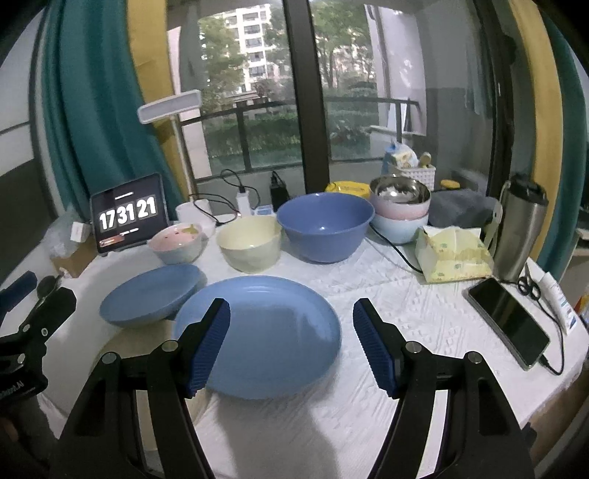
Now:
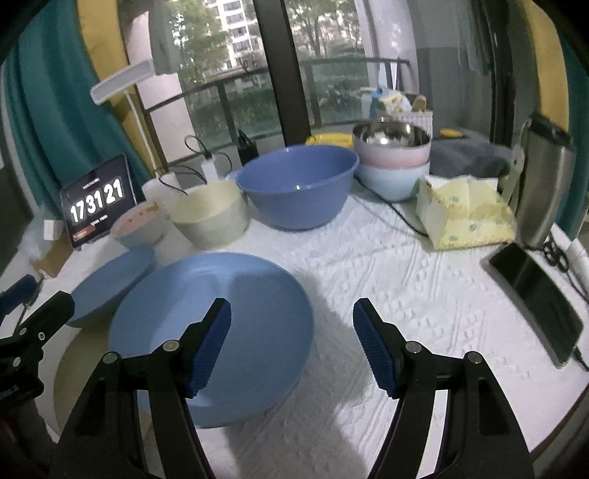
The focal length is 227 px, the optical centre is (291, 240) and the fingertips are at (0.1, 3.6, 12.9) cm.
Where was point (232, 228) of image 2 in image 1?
[270, 257]
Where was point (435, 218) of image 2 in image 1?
[428, 259]
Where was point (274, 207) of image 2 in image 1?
[306, 243]
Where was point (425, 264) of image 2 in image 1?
[419, 293]
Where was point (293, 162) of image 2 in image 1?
[321, 206]
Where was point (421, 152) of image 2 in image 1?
[422, 207]
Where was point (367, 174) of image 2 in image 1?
[378, 222]
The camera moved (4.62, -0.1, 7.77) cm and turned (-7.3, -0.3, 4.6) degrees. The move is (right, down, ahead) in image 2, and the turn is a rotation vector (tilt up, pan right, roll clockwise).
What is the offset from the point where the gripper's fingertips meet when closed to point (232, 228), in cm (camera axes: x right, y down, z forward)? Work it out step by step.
In image 1: (270, 257)
Lens distortion: small
Without the rotation = (270, 257) rotated by (7.3, 0.3, -4.6) degrees = (272, 230)
Disparity in x = 272 - 232 = 40 px
Pixels from centre = 272 - 291 = -19 px
Depth = (focal length · move right - pixels from centre · move ahead) / disparity = (227 · 4.62 - (-19) · 7.77) / 40 = (1048.74 - (-147.63)) / 40 = 1196.37 / 40 = 29.9 cm
Right of the camera ≈ -8.0 cm
Down from the camera ≈ -1.6 cm
From the fingertips = (right, down, depth) - fingertips = (-8.0, -1.6, 29.9) - (0.1, 3.6, 12.9) = (-8.1, -5.2, 17.0) cm
Between the fingers? no
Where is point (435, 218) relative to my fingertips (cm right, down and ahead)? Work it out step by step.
In image 1: (428, 259)
Lens distortion: too large to triangulate
Estimated depth ≈ 21.5 cm
Right of the camera ≈ 16.0 cm
Down from the camera ≈ -2.4 cm
From the fingertips = (right, down, depth) - fingertips = (16.0, -2.4, 21.5) - (0.1, 3.6, 12.9) = (15.9, -6.0, 8.6) cm
Between the fingers? no
